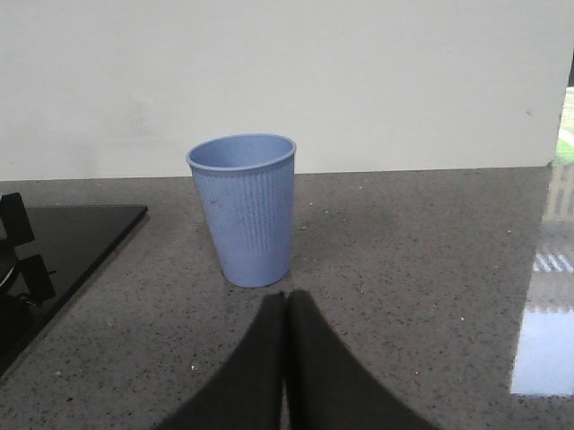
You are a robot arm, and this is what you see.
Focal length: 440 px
1. How much is the width of the light blue ribbed cup?
The physical width of the light blue ribbed cup comes out to 0.066 m.
2. I'd like the real length of the light blue ribbed cup, please.
Lengthwise, the light blue ribbed cup comes in at around 0.126 m.
